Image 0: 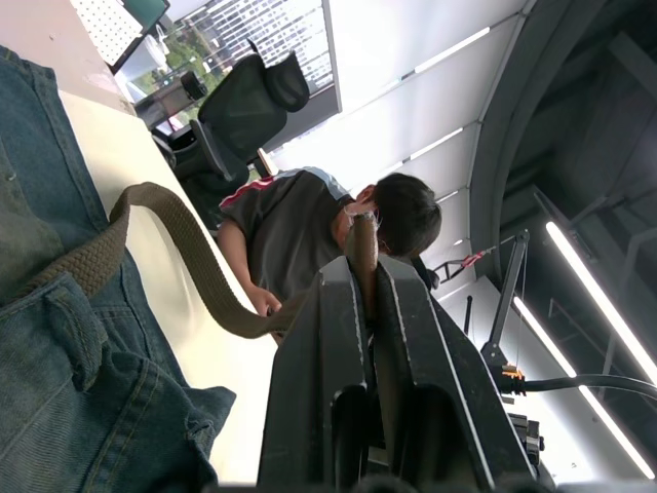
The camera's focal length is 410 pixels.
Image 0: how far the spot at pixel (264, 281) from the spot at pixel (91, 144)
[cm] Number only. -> 64.8
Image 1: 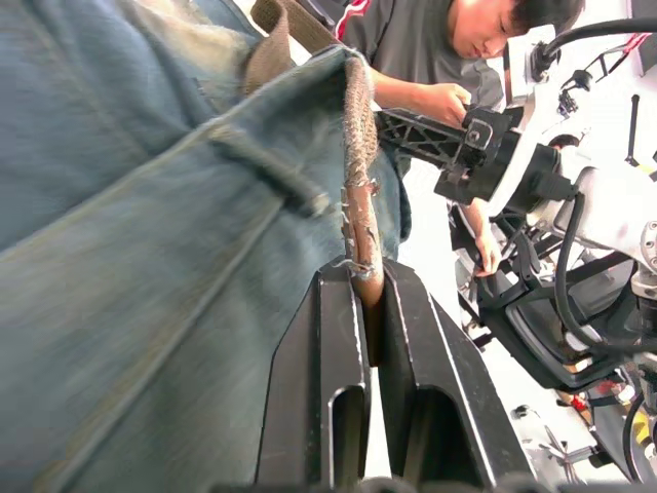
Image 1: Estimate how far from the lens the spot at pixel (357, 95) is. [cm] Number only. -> 10.3
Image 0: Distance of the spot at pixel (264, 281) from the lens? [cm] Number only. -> 97.6
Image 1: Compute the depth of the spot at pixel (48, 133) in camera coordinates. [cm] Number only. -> 13.3
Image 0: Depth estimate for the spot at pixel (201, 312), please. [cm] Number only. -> 38.5
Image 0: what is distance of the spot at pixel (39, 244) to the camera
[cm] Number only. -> 21.6
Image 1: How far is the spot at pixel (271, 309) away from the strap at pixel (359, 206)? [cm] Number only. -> 7.5
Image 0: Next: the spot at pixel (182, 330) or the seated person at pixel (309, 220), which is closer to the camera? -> spot at pixel (182, 330)
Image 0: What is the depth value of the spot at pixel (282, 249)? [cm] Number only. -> 99.5
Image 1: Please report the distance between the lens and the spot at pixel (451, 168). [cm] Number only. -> 24.9
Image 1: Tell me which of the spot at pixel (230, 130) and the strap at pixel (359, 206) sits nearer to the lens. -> strap at pixel (359, 206)
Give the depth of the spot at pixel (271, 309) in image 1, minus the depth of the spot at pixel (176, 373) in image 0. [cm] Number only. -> -14.1
